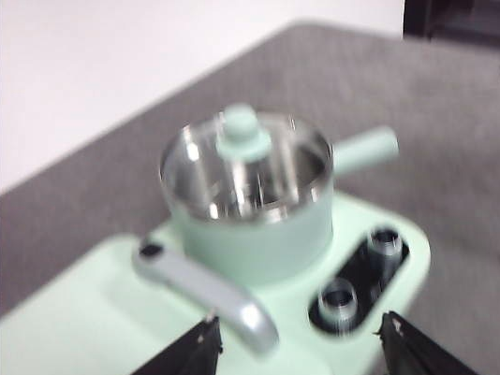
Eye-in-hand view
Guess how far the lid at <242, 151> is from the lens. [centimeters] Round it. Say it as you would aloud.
Thirty-seven centimetres.
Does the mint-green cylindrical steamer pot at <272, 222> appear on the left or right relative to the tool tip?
Left.
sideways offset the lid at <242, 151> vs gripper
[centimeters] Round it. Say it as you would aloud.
Left by five centimetres.
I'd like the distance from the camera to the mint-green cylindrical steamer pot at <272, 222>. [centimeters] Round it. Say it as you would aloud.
Thirty-four centimetres.
